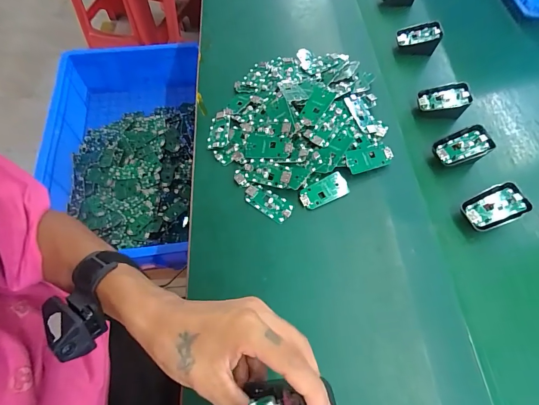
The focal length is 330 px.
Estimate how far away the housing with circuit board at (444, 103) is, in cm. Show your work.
Edges: (418, 109), (472, 96)
Real span ≈ 8.3 cm
Span in the image = √((472 - 418)² + (109 - 96)²) = 56 px
Distance from the camera = focal length × real span / span in the image = 330 × 8.3 / 56 = 48.9 cm
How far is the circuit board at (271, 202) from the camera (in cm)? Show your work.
Edges: (245, 188), (290, 215)
Real span ≈ 6.7 cm
Span in the image = √((290 - 245)² + (215 - 188)²) = 52 px
Distance from the camera = focal length × real span / span in the image = 330 × 6.7 / 52 = 42.5 cm
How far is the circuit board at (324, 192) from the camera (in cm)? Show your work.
Edges: (301, 203), (346, 180)
Real span ≈ 6.4 cm
Span in the image = √((346 - 301)² + (203 - 180)²) = 51 px
Distance from the camera = focal length × real span / span in the image = 330 × 6.4 / 51 = 41.4 cm
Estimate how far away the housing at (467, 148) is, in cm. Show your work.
Edges: (437, 158), (489, 134)
Real span ≈ 7.8 cm
Span in the image = √((489 - 437)² + (158 - 134)²) = 57 px
Distance from the camera = focal length × real span / span in the image = 330 × 7.8 / 57 = 45.2 cm
